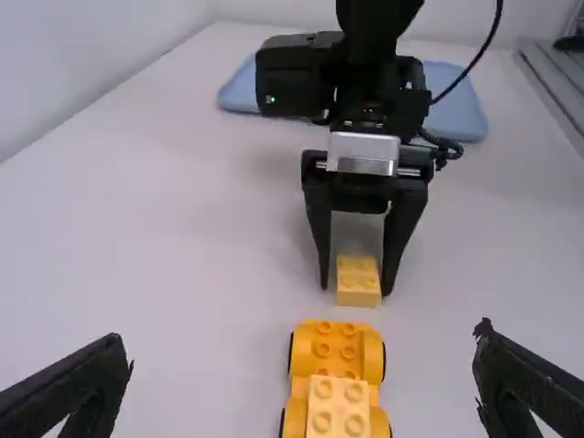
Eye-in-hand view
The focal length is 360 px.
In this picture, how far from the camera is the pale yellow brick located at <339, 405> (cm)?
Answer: 18.4 centimeters.
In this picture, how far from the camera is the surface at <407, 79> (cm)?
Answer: 29.4 centimeters.
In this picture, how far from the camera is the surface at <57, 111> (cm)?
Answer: 48.0 centimeters.
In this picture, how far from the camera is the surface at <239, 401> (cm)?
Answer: 22.2 centimeters.
